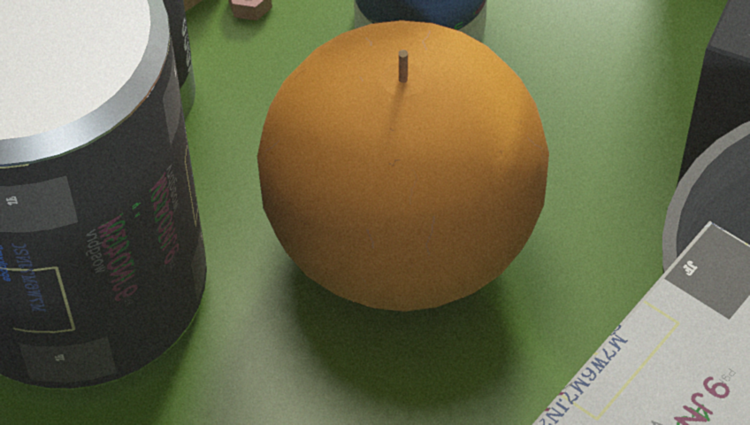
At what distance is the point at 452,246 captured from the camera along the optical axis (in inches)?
17.87

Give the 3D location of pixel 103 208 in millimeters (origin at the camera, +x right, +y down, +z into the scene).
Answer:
(-66, -1, 424)

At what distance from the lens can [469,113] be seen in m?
0.453

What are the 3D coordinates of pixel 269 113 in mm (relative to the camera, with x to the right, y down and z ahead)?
(-29, -27, 476)

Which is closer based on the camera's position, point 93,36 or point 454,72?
point 93,36

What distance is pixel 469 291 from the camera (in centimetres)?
47.5

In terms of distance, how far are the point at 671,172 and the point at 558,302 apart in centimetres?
5.9

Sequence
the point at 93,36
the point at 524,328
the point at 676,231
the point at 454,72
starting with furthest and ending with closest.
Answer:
the point at 524,328
the point at 454,72
the point at 93,36
the point at 676,231

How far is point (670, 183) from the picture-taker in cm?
52.6

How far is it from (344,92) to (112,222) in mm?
70

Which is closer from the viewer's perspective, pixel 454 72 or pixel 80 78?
pixel 80 78

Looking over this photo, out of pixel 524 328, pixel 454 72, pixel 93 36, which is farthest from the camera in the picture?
pixel 524 328

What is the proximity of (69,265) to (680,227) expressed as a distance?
15.0 centimetres

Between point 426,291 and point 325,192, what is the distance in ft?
0.129

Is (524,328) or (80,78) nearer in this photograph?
(80,78)

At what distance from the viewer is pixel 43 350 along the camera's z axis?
1.527 ft

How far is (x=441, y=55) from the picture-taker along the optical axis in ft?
1.515

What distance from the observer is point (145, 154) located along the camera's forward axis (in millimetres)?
424

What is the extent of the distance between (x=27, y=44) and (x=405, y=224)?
10.5 centimetres

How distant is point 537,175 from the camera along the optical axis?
46.7cm

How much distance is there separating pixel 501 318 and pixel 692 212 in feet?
0.351

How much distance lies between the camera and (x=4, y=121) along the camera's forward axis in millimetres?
402

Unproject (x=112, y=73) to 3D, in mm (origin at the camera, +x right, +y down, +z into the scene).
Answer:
(-61, -32, 410)
